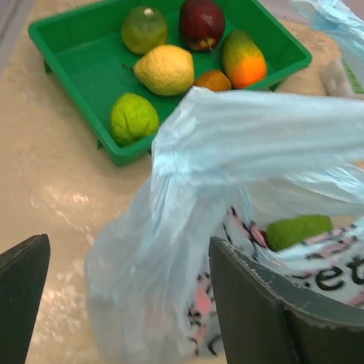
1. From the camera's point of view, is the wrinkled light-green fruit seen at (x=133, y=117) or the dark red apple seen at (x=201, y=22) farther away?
the dark red apple
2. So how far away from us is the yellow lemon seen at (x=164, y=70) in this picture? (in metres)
0.458m
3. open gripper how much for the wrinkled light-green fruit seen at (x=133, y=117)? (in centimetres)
6.1cm
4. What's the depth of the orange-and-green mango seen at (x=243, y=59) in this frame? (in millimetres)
505mm
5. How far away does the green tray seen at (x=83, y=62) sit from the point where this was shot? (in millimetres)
518mm
